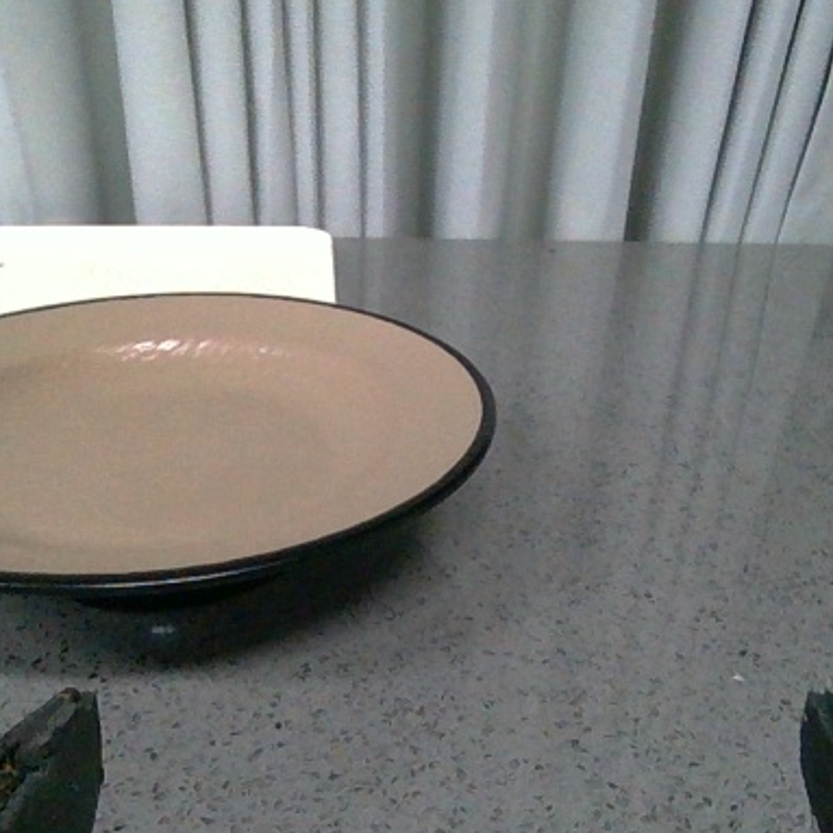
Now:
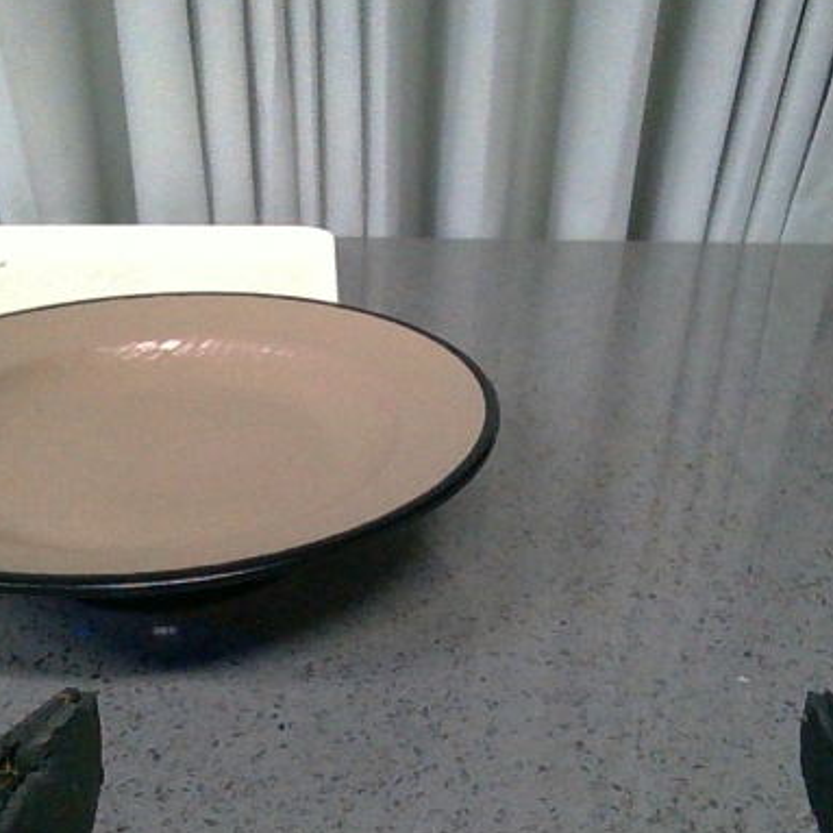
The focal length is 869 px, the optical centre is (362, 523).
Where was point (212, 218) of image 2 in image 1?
[209, 219]
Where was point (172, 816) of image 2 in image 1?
[169, 815]
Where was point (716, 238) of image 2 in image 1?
[713, 238]
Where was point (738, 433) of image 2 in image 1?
[734, 433]
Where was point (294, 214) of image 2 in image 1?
[292, 214]
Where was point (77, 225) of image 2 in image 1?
[74, 225]
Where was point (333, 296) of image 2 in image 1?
[331, 297]
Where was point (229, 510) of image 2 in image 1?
[226, 509]
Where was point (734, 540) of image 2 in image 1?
[730, 539]
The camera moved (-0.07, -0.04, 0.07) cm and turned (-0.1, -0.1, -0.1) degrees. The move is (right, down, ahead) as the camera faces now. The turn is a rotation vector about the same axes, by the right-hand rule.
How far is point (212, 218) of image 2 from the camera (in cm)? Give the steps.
Same point in image 1: (209, 219)
Lens distortion: small
Corrected for the turn = (209, 219) rotated by (0.1, 0.1, 0.1) degrees = (211, 217)
Parallax in x = 211 - 212 = -1 px, too small to triangulate
Depth by eye ≈ 70.7 cm
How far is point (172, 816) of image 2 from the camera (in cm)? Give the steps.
Same point in image 1: (169, 815)
Lens distortion: small
Corrected for the turn = (169, 815) rotated by (0.1, 0.1, 0.1) degrees = (170, 813)
Parallax in y = 813 - 816 = -3 px, too small to triangulate
Depth by eye ≈ 19.6 cm
